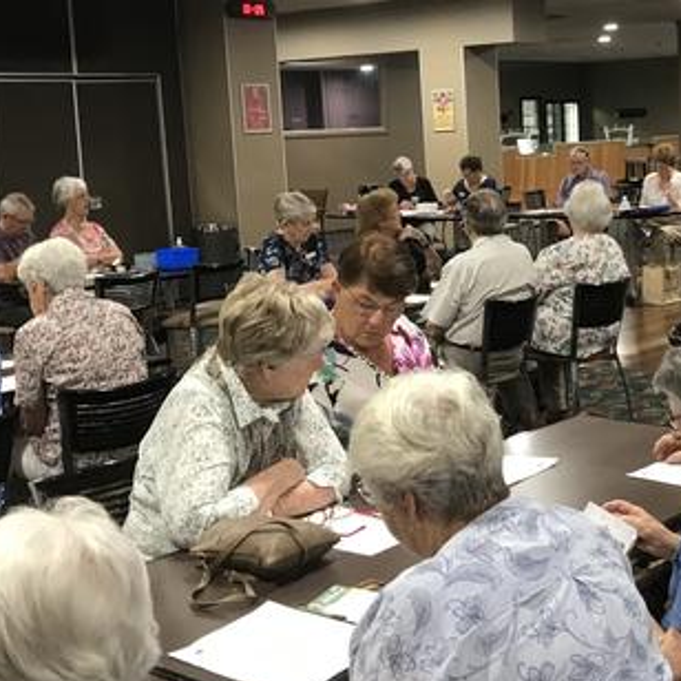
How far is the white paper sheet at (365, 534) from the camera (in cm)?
287.9
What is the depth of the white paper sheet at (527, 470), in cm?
338.0
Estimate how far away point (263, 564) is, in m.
2.568
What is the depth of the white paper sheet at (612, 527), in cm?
268.0
